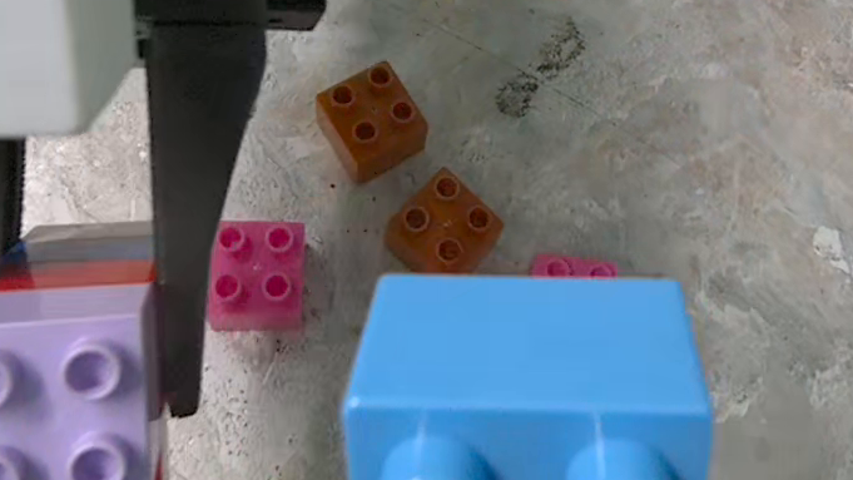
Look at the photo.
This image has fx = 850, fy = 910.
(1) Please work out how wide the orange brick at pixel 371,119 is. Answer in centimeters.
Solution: 3.4 cm
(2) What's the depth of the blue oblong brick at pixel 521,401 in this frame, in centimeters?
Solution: 7.7 cm
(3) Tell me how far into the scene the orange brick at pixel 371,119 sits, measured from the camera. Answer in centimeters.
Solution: 31.7 cm
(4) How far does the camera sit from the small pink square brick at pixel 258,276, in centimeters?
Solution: 28.9 cm
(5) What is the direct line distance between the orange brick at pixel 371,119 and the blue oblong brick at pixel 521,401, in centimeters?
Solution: 24.9 cm
